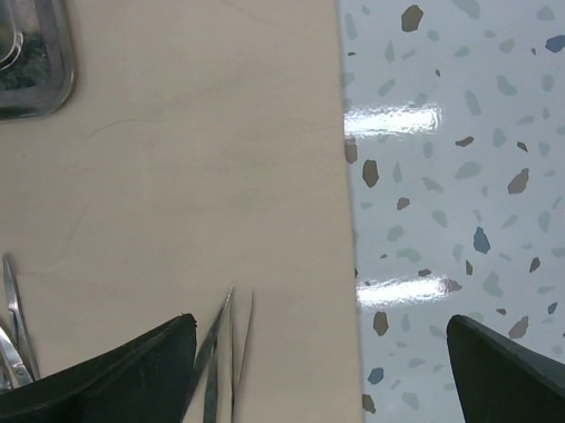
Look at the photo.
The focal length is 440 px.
The gripper needs to line up with the scissors at (12,358); what side-to-side move does that take? Give it in cm. Leave out the unit. Use signs: + is right.
-24.6
Depth of the scissors at (12,358) from the viewer? Give it in cm. Leave out the unit.
34.3
